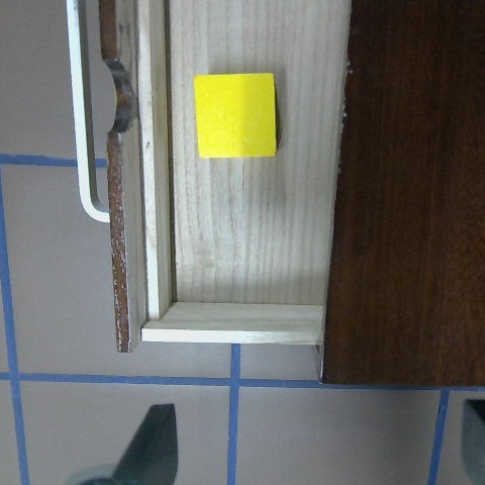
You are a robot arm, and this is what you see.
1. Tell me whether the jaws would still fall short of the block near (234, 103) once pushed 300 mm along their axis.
nope
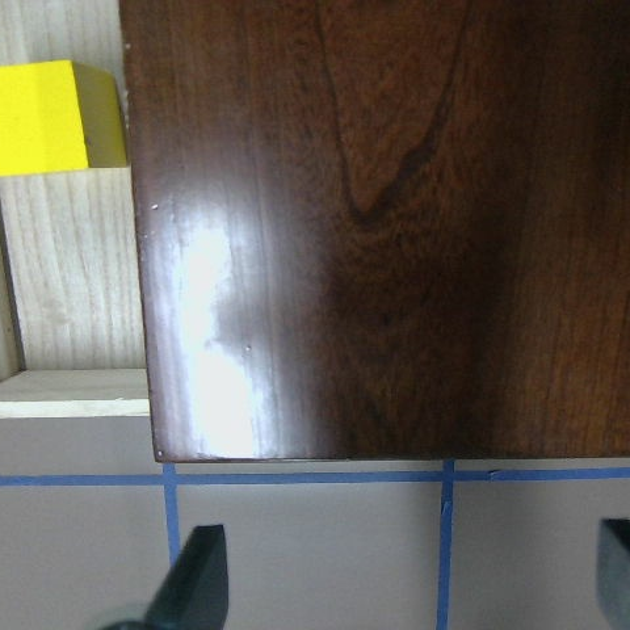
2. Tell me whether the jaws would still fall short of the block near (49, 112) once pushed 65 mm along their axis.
yep
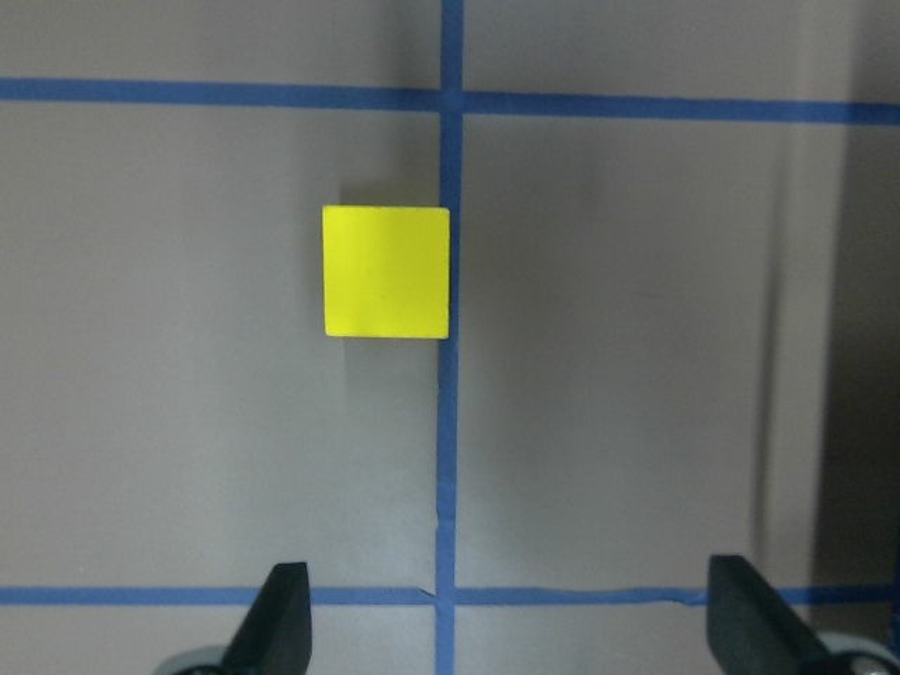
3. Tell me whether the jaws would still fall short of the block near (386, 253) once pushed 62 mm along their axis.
yep
